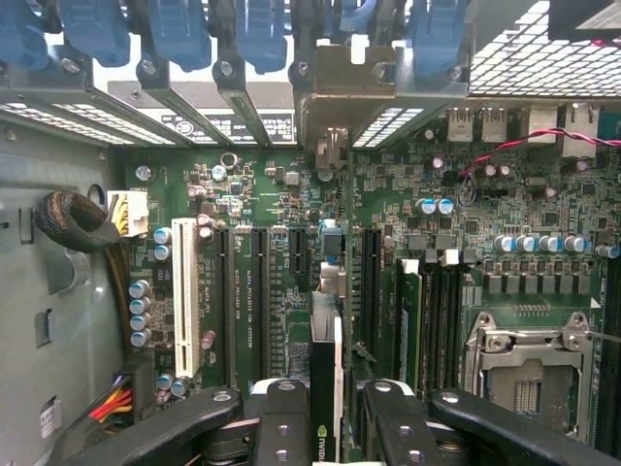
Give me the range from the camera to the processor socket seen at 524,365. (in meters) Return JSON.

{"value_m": 0.220}

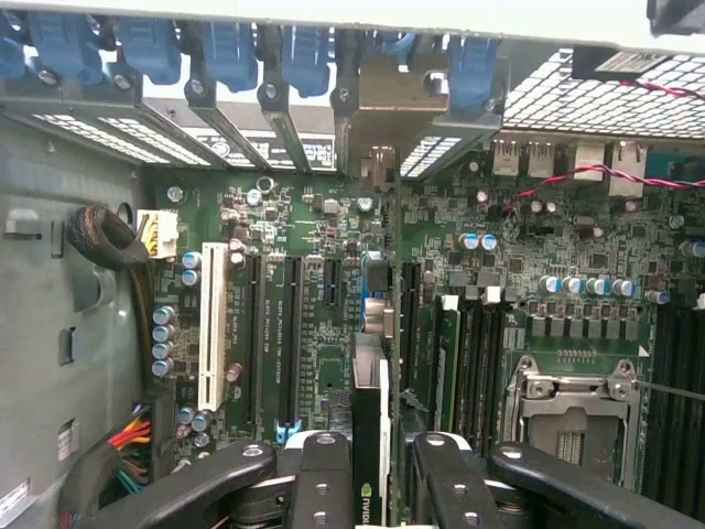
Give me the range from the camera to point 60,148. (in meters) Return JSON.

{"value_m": 0.160}

